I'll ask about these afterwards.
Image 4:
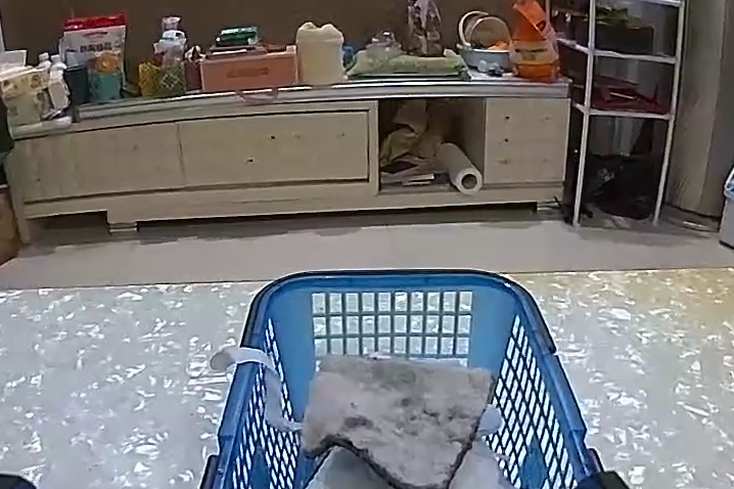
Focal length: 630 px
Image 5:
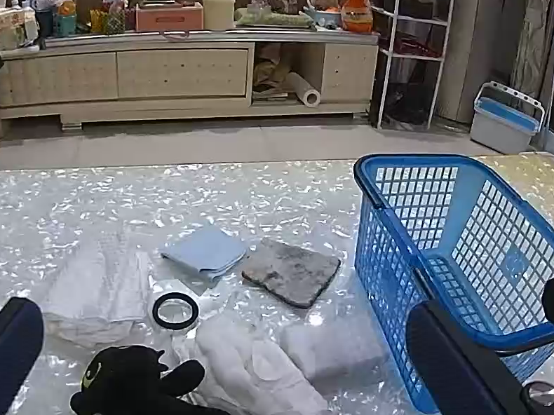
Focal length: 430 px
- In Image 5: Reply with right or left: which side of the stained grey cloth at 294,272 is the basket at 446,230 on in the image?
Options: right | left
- right
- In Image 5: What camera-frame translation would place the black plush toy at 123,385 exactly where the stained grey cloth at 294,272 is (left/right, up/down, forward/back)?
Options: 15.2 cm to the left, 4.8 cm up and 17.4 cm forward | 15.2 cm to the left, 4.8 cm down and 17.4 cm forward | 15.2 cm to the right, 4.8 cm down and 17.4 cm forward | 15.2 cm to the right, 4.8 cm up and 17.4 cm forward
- 15.2 cm to the right, 4.8 cm up and 17.4 cm forward
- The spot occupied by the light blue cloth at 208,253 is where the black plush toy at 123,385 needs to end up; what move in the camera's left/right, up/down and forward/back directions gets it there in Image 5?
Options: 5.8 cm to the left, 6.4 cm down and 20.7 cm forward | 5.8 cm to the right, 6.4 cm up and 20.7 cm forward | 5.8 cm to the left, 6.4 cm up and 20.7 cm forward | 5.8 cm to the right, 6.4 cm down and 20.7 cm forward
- 5.8 cm to the right, 6.4 cm up and 20.7 cm forward
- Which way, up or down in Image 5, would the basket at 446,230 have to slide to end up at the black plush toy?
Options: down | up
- down
